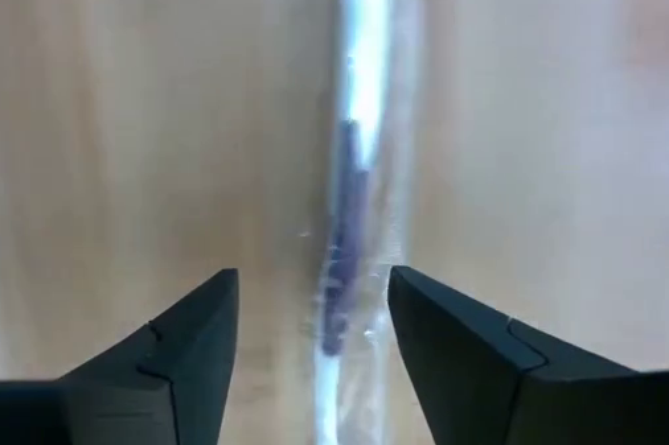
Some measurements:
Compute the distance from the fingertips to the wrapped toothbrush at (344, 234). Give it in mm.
15 mm
